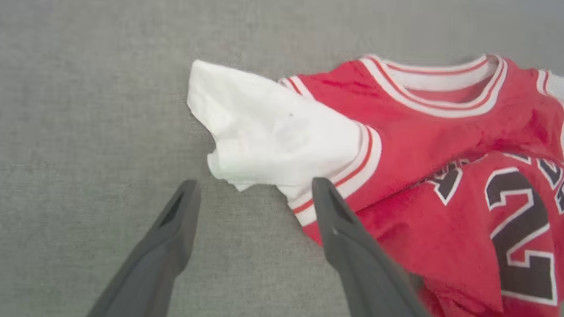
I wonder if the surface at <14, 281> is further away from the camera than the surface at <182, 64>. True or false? false
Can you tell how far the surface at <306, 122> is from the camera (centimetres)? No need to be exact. It's roughly 15 centimeters from the lens.
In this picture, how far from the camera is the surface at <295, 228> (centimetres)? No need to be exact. Depth: 19 centimeters.
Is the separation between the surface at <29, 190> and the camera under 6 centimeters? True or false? false
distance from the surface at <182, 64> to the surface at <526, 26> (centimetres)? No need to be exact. roughly 42 centimeters
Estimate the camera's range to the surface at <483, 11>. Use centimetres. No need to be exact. Around 33 centimeters.
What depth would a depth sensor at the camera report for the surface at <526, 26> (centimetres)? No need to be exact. It's 35 centimeters away.
